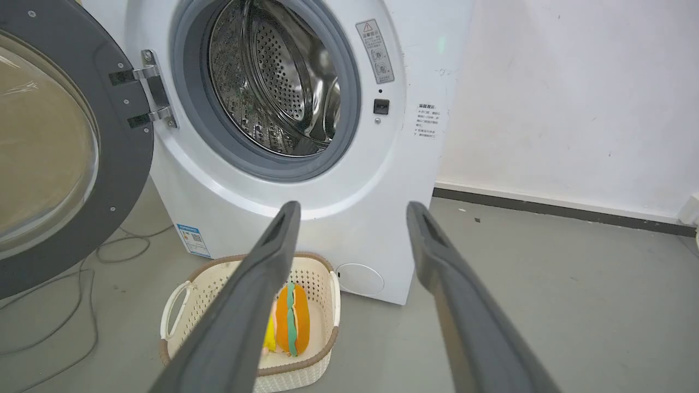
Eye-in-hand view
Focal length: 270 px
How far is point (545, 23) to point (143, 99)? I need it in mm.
The distance is about 923 millimetres.
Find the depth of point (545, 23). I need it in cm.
About 65.7 centimetres.
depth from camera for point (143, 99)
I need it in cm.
Depth: 45.7 centimetres.
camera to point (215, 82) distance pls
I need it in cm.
It's 53.0 centimetres away.
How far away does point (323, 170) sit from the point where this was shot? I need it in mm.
That's 486 millimetres.
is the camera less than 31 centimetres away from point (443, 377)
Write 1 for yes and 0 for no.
0
